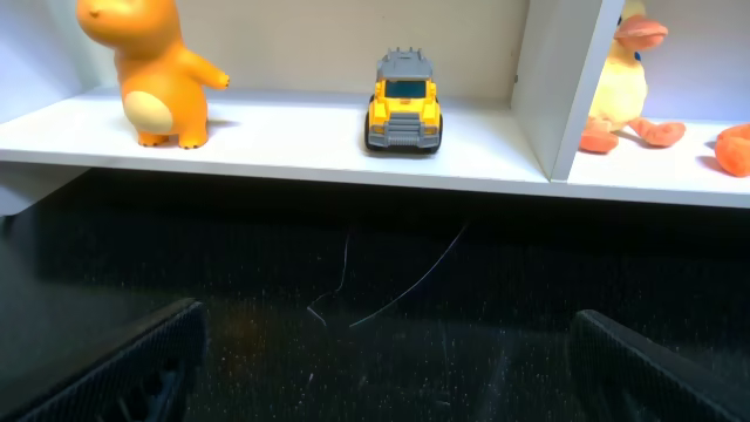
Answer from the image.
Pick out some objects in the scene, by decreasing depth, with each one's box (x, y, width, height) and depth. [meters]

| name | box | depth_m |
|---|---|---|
| yellow plush duck | [580, 0, 106, 154] | 0.321 |
| orange dinosaur figurine | [76, 0, 154, 149] | 0.297 |
| yellow toy truck | [364, 48, 79, 104] | 0.290 |
| orange dinosaur figurine | [715, 124, 35, 53] | 0.284 |

